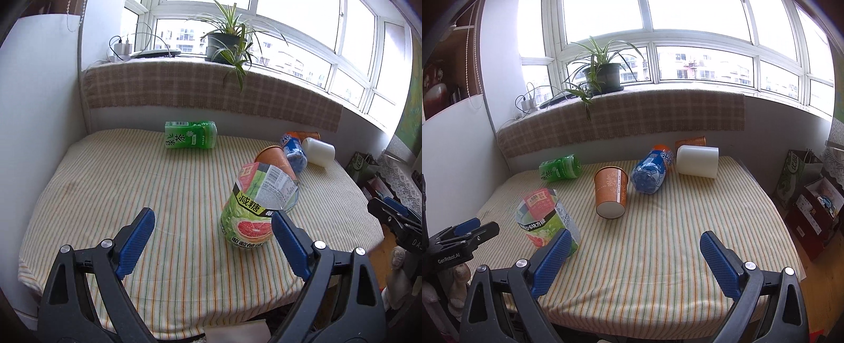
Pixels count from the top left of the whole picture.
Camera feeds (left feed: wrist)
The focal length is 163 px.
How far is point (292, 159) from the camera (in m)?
0.333
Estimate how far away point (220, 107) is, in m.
0.451
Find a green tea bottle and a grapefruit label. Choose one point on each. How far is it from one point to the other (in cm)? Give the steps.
Green tea bottle: at (191, 134), depth: about 34.9 cm
Grapefruit label: at (253, 214), depth: about 16.4 cm
Offset across the image: about 15.1 cm
Depth offset = 34.9 - 16.4 = 18.5 cm
Total distance = sqrt(offset across the image^2 + depth offset^2) = sqrt(15.1^2 + 18.5^2) = 23.9 cm
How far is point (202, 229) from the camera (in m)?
0.227
